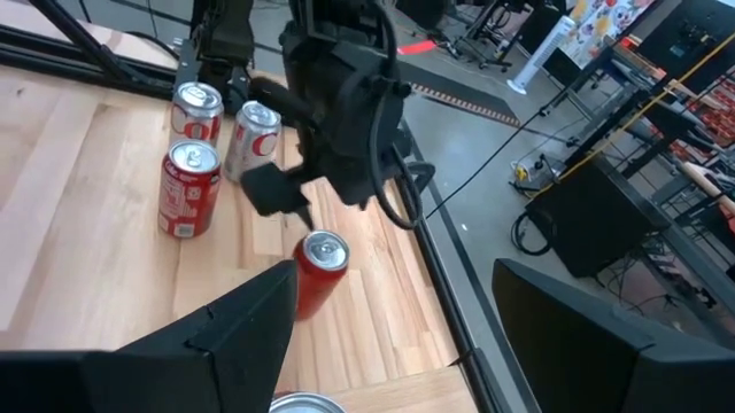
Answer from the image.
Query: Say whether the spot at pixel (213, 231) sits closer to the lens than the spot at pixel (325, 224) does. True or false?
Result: True.
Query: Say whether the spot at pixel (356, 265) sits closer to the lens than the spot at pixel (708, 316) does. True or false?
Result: True.
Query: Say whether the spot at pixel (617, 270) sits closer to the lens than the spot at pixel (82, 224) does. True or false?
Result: False.
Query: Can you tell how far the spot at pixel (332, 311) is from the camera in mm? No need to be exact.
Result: About 508 mm.
